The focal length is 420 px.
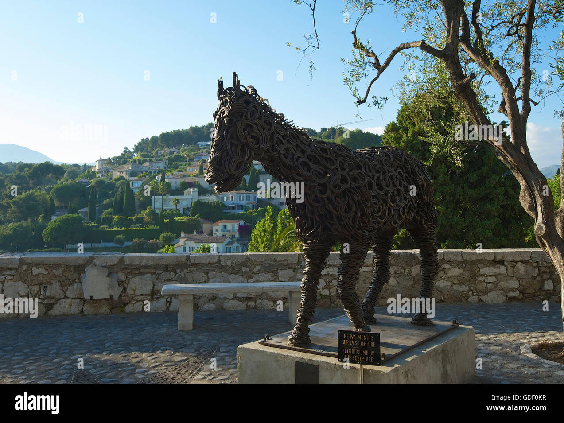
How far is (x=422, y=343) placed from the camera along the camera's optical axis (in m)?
3.88

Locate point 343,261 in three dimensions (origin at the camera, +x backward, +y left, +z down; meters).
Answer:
(-3.58, -0.52, 0.42)

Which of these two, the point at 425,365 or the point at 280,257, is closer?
the point at 425,365

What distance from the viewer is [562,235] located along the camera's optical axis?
17.5 ft

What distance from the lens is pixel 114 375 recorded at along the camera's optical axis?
4556 mm

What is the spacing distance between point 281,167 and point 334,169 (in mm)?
471

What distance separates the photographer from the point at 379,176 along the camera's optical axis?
3.91 metres

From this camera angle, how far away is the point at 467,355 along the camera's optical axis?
14.5 feet

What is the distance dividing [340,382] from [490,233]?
11.9 m

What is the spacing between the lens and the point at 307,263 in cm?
374

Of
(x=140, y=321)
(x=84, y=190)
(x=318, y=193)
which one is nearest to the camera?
(x=318, y=193)

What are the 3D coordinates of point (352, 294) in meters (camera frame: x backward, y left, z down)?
(-3.55, -0.59, 0.70)

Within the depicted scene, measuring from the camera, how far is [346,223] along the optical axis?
3.52 metres

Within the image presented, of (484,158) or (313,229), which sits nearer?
(313,229)

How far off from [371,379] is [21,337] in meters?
5.45

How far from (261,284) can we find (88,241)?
64.3m

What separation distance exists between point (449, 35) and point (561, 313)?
5.46m

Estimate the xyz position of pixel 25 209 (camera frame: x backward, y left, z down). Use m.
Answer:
(-61.02, 36.91, -0.25)

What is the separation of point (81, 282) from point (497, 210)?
40.4 feet

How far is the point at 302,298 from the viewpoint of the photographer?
12.2 feet

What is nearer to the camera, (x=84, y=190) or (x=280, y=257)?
(x=280, y=257)

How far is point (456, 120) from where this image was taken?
26.4ft

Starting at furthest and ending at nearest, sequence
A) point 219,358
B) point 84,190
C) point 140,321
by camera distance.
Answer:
point 84,190 > point 140,321 > point 219,358
